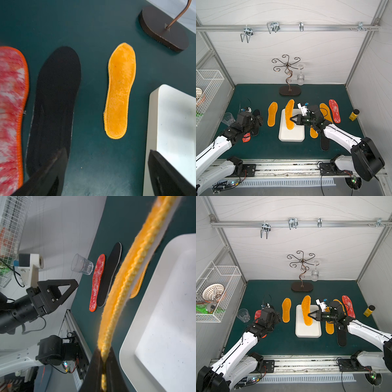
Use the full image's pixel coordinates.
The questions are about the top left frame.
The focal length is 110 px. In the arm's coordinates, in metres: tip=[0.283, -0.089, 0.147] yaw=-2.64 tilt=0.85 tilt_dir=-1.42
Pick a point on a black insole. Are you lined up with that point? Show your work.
Black insole: pixel (55, 102)
Where the gripper would land, going straight down: (83, 144)
Gap right in the picture ≈ -0.060 m
Gap up in the picture ≈ 0.073 m
Picture right, in the arm's axes = (cos(yaw), sin(yaw)) = (cos(-2.64), sin(-2.64)) = (-0.877, -0.481)
Picture up, in the arm's axes = (-sin(yaw), cos(yaw)) = (0.481, -0.877)
Move = gap right · picture right + gap up · picture up = -0.060 · (-0.877, -0.481) + 0.073 · (0.481, -0.877) = (0.088, -0.035) m
Goal = tip + move = (0.283, -0.089) + (0.088, -0.035) = (0.371, -0.124) m
Length of the move = √(0.088² + (-0.035)²) = 0.095 m
Lined up (within 0.02 m)? 0.095 ≥ 0.02, so no
